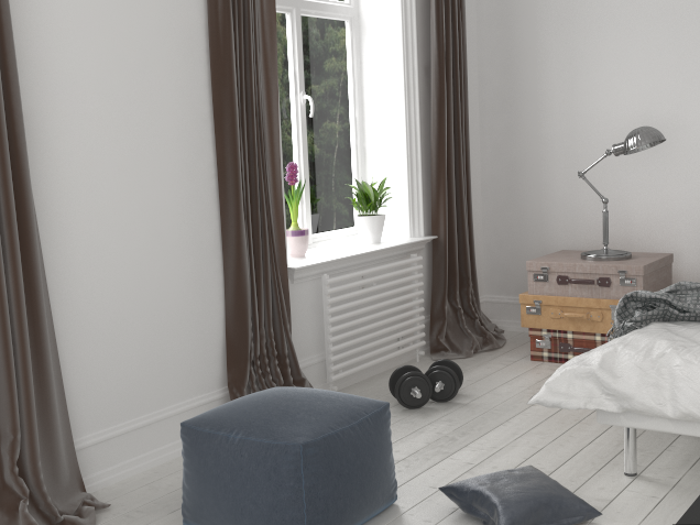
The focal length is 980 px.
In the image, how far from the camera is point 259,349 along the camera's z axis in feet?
14.1

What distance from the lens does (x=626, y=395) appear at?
10.9 ft

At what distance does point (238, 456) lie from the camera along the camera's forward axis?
301cm

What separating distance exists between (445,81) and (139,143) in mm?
2231

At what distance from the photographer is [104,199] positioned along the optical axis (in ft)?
12.0

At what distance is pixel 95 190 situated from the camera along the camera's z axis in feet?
11.9

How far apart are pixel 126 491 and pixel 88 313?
0.67 meters

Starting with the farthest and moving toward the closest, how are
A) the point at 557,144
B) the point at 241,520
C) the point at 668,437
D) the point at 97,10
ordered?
the point at 557,144
the point at 668,437
the point at 97,10
the point at 241,520

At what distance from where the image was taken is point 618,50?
554 cm

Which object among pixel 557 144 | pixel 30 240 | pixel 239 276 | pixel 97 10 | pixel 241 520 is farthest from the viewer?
pixel 557 144

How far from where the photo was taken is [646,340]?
342 cm

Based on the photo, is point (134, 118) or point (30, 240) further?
point (134, 118)

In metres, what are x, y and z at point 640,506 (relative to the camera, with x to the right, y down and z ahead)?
(0.97, 0.82, 3.24)

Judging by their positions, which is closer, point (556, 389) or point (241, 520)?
point (241, 520)

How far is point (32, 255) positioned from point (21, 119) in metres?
0.45

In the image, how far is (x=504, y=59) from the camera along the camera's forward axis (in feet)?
19.5

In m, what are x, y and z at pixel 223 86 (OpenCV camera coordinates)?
(-0.52, -0.73, 4.09)

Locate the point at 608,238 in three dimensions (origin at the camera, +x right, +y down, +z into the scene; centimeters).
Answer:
(139, -13, 523)

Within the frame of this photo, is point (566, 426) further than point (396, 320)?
No

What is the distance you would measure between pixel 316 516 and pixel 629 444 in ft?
4.06

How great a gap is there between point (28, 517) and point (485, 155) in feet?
12.6

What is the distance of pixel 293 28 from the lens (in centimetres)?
509

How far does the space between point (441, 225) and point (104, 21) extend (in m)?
2.49
